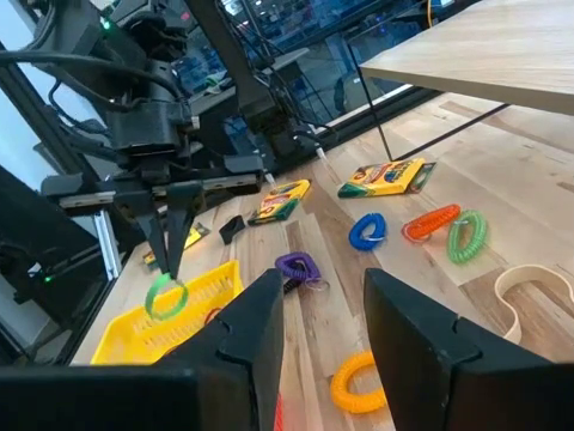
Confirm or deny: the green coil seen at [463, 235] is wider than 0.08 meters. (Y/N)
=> N
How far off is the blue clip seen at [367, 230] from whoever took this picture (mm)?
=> 434 millimeters
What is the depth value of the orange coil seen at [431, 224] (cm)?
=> 37.7 centimeters
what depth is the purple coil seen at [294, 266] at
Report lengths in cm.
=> 42.2 centimeters
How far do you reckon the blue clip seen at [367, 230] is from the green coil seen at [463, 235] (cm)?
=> 11.2 centimeters
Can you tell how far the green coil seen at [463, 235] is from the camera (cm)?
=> 34.8 centimeters
